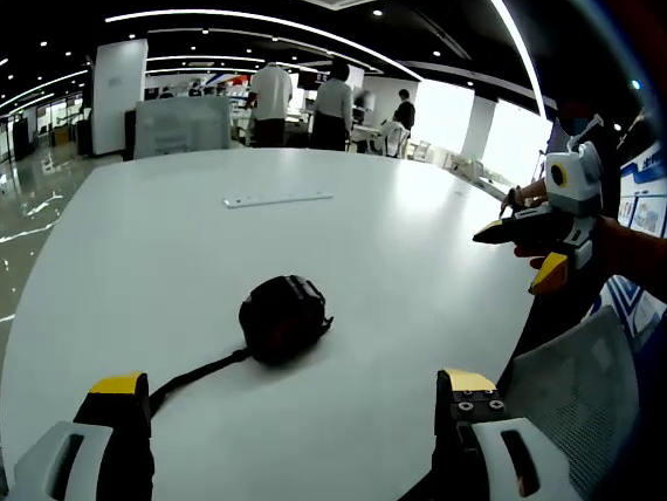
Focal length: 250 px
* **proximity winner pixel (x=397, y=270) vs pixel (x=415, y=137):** Pixel (x=397, y=270).
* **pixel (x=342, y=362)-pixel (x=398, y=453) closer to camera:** Pixel (x=398, y=453).
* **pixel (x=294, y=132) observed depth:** 318 cm.
